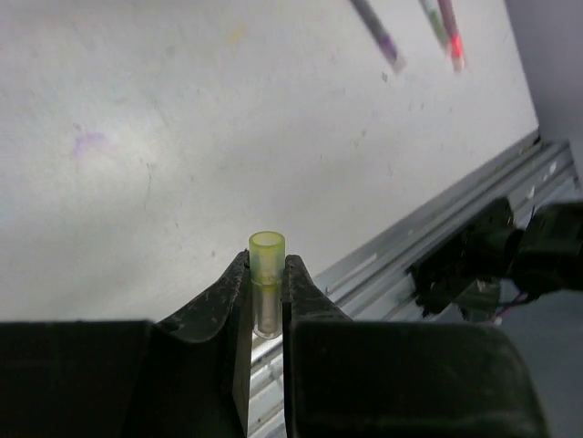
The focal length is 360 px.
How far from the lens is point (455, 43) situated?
17.51 inches

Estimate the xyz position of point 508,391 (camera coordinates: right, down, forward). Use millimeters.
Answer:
(19, 14, 30)

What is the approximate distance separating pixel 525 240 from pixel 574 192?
33.3cm

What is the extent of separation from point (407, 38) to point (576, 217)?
0.856 feet

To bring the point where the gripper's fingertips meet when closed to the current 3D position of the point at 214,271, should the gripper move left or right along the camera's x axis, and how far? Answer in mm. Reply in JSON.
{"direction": "left", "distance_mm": 55}

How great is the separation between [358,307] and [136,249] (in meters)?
0.23

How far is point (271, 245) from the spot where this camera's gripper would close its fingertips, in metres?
0.03

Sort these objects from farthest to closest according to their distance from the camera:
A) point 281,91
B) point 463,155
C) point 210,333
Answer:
point 463,155
point 281,91
point 210,333

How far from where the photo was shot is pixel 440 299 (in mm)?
425

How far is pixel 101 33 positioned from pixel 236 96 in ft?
0.37

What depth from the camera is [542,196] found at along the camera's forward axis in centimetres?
54.3

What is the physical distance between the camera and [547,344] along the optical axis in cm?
54.2

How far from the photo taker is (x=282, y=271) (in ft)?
0.41

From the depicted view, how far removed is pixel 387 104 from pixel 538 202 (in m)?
0.32

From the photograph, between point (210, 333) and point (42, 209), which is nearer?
point (210, 333)

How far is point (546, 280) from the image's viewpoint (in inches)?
13.36

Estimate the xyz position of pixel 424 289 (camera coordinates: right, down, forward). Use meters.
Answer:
(0.163, 0.078, 0.417)

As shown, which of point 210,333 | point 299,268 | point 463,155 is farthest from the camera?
point 463,155

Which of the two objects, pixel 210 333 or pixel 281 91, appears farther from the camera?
pixel 281 91

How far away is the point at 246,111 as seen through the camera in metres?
0.32

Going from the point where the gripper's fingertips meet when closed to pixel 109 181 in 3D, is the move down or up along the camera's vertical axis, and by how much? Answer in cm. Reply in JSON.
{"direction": "up", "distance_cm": 4.8}

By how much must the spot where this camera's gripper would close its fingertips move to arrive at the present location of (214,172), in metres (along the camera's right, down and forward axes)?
(-0.055, -0.060, 0.157)

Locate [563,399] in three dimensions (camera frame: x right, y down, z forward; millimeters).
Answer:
(442, 280, 562)

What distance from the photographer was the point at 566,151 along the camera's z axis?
57.1 centimetres

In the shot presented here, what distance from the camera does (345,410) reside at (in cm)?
2.9

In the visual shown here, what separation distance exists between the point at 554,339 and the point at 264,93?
577mm

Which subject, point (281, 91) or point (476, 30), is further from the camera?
point (476, 30)
